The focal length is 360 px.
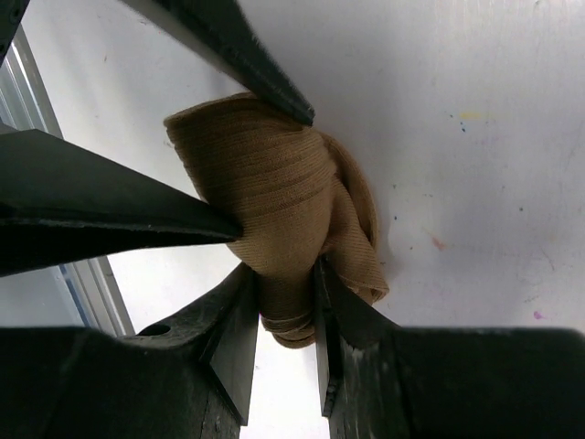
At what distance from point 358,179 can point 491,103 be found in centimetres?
5.1

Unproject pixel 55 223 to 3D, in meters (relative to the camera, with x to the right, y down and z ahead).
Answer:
(-0.048, 0.001, 0.069)

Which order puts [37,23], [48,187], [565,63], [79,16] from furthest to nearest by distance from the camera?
[37,23] > [79,16] > [565,63] > [48,187]

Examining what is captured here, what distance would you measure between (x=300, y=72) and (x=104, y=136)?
0.487 feet

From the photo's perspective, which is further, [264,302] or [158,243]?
[264,302]

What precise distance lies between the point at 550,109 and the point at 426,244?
60 millimetres

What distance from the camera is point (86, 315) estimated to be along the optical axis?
34.6 centimetres

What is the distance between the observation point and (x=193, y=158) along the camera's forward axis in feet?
0.376

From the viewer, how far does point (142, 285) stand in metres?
0.270

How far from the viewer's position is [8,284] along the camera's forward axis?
454 millimetres

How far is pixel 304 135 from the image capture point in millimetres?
116

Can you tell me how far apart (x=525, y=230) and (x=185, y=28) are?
4.55 inches

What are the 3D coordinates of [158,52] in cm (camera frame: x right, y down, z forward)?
(-6.8, -8.0, 17.2)

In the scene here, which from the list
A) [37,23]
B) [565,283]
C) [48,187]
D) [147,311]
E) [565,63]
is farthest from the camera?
[147,311]

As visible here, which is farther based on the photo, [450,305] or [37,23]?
[37,23]

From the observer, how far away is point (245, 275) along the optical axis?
0.387ft

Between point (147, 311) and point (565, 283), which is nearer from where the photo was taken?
point (565, 283)

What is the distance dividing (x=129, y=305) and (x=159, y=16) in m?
0.276

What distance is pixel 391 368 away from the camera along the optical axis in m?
0.034

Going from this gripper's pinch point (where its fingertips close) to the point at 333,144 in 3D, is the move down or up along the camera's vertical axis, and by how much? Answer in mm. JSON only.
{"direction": "up", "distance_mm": 46}

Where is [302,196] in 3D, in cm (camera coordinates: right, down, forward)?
(0.1, -0.7, 11.7)

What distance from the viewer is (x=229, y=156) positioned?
0.111m

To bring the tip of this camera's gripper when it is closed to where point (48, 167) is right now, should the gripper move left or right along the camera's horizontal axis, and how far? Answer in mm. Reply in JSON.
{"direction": "left", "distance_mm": 53}

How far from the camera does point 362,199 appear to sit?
0.459ft

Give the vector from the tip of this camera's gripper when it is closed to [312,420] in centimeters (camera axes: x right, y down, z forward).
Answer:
(1.3, 10.7, 7.2)

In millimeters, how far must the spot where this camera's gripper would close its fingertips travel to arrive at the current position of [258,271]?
27

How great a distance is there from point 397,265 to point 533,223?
0.052m
